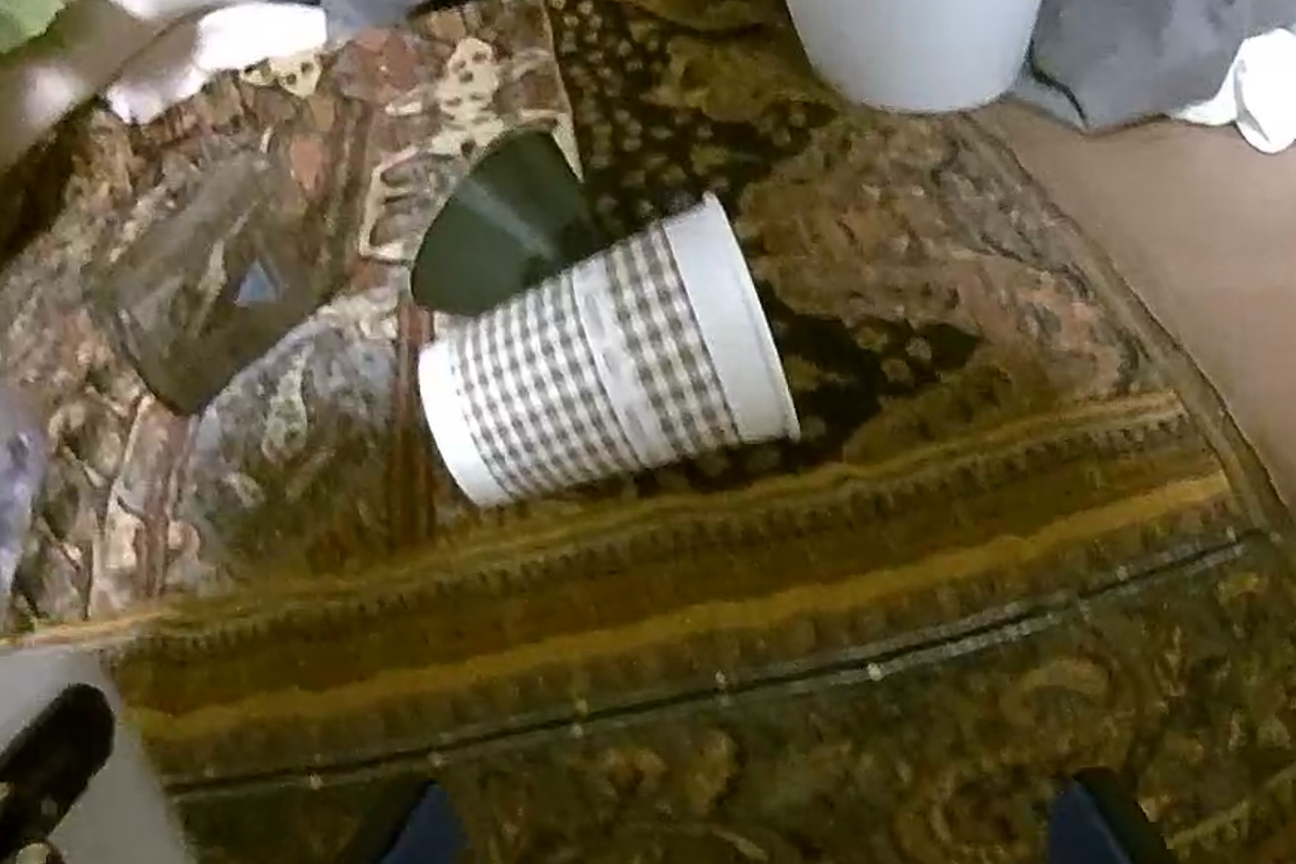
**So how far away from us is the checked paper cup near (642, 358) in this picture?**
That's 23.1cm.

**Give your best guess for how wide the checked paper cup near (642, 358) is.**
Close to 5.8cm.

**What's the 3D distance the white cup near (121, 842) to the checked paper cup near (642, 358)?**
Best guess: 18.2cm.

